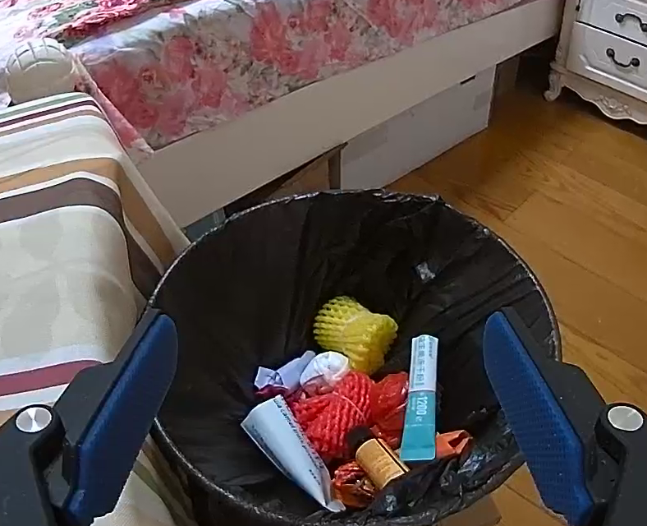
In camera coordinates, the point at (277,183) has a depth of 38.6 inches.
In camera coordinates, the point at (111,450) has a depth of 3.2 inches.
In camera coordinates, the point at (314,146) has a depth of 38.9 inches.
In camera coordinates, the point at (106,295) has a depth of 10.1 inches.
